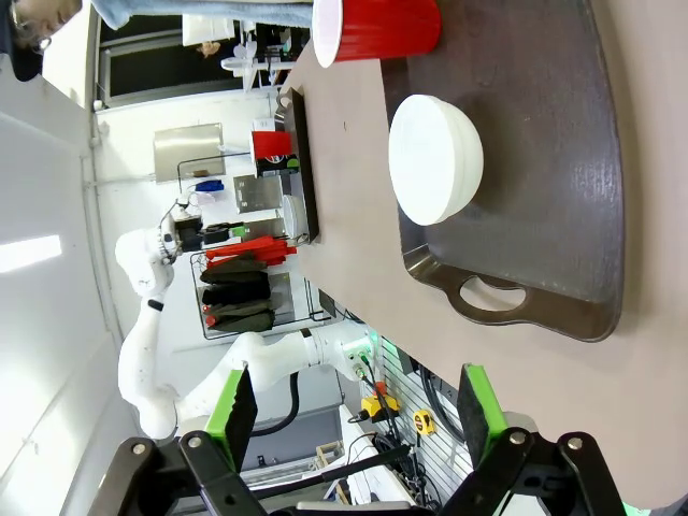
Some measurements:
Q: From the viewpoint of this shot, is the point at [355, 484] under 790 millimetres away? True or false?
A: False.
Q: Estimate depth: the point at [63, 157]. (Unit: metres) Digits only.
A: 2.77
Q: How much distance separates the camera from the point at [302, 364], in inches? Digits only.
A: 42
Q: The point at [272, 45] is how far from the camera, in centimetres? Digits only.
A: 275
